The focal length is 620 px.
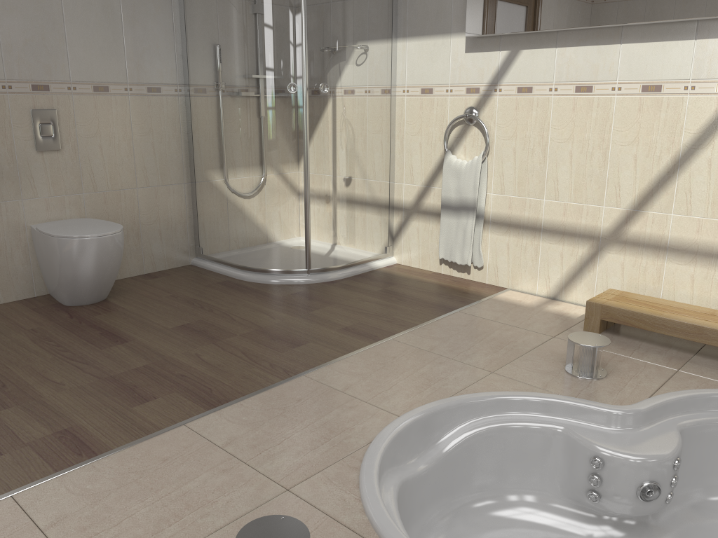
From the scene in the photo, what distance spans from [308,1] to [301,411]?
2115 millimetres

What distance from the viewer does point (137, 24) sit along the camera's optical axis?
3331mm

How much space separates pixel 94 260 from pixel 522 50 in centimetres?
229

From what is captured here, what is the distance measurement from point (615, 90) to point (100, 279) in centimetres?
255

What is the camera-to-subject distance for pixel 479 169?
327 cm

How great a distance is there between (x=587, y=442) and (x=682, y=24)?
1784mm

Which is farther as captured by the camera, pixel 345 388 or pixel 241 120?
pixel 241 120

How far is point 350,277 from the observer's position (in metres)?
3.58

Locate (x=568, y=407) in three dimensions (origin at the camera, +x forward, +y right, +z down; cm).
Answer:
(206, 69, 46)

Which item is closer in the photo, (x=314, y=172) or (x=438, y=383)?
(x=438, y=383)

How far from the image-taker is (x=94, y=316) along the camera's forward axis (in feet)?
9.55

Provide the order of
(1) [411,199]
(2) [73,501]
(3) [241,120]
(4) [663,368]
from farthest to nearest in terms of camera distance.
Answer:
(1) [411,199], (3) [241,120], (4) [663,368], (2) [73,501]

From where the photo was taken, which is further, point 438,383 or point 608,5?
point 608,5

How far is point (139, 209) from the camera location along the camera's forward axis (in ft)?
11.6

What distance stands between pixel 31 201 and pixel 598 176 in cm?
277

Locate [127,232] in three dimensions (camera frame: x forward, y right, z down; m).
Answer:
(3.50, -1.30, -0.20)

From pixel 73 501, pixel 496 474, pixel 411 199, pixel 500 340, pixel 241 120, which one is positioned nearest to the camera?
pixel 73 501

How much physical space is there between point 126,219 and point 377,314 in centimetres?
157

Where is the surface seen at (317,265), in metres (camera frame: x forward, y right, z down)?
(3.48, -0.23, -0.02)

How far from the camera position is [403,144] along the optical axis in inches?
145

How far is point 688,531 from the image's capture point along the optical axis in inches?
80.5

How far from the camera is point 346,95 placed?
11.0 feet

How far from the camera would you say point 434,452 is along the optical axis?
2.00 m
